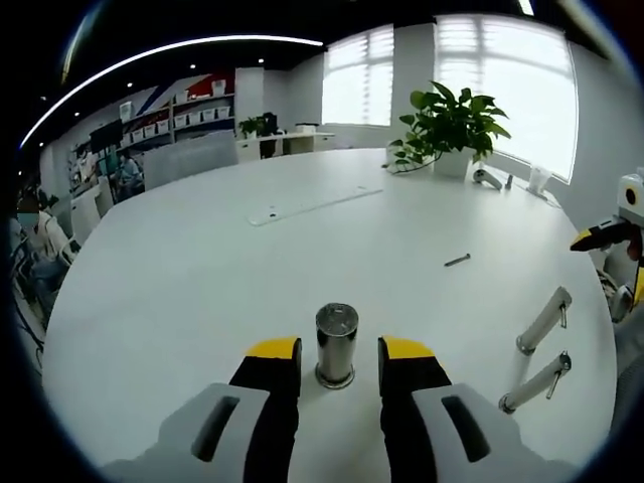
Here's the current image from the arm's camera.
Is the spot at column 491, row 184 more remote from the camera than the spot at column 286, row 95? True or false?
false
Say how far the spot at column 274, row 143 is from the spot at column 286, row 95.
209.1 centimetres
I'd like the distance from the camera to the spot at column 274, row 143.
337.9 centimetres
Which has the larger depth value, the spot at column 421, row 284 or the spot at column 192, row 189?
the spot at column 192, row 189
Depth to the spot at column 168, row 174, please.
63.3 centimetres
Report the depth value at the spot at column 204, row 180.
57.0 centimetres
